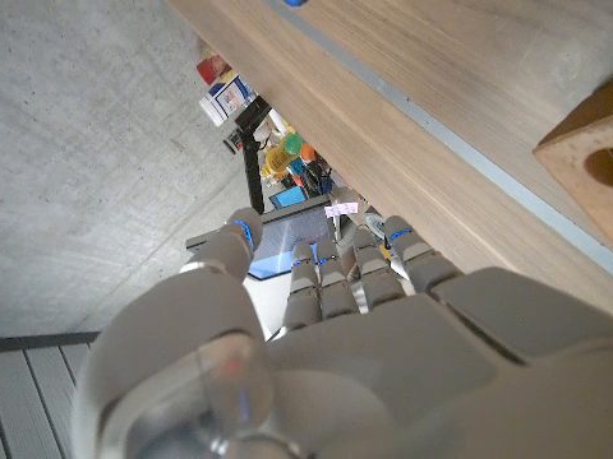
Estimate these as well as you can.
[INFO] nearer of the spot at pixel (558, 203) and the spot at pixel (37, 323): The spot at pixel (558, 203)
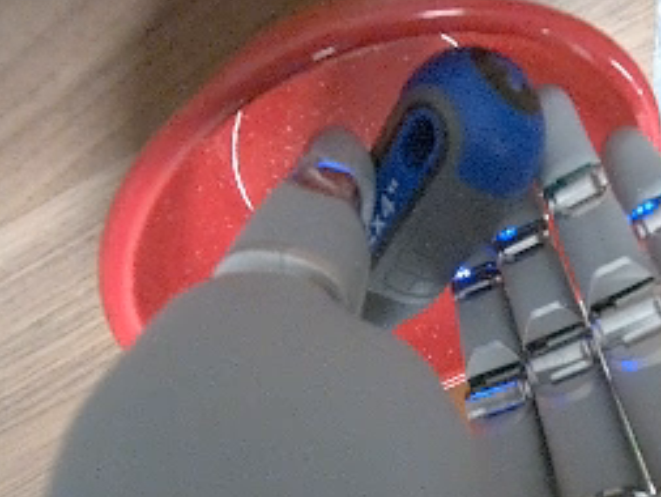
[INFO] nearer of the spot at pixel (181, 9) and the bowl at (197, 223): The spot at pixel (181, 9)
